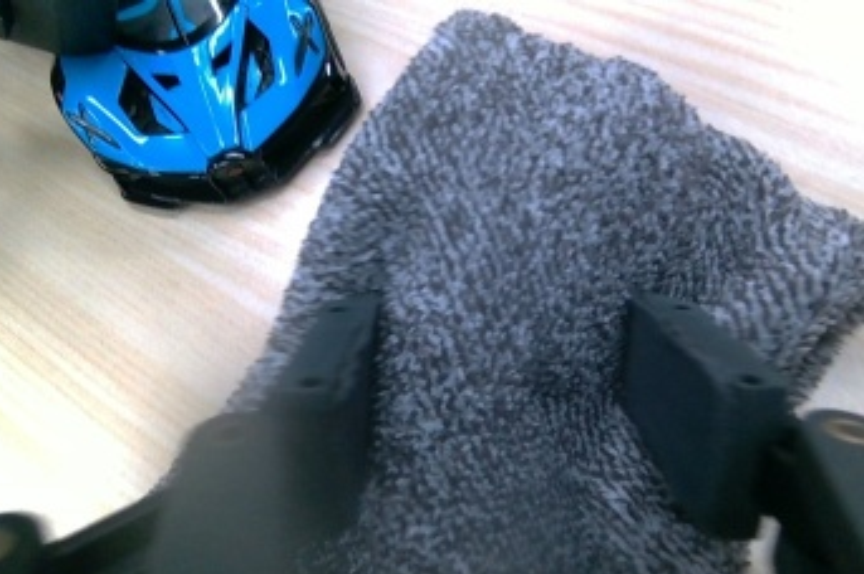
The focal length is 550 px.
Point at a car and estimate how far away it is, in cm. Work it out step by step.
Pixel: (202, 106)
Opposite edges: (56, 104), (358, 104)
Span in the image = 358 - 56 = 302 px
True span ~ 7.0 cm
Depth = focal length * true span / span in the image = 550 * 7.0 / 302 = 12.7 cm
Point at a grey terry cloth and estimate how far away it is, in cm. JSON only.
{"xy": [540, 195], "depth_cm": 9.9}
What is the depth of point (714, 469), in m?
0.071
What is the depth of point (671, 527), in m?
0.088
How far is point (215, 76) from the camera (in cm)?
12.8
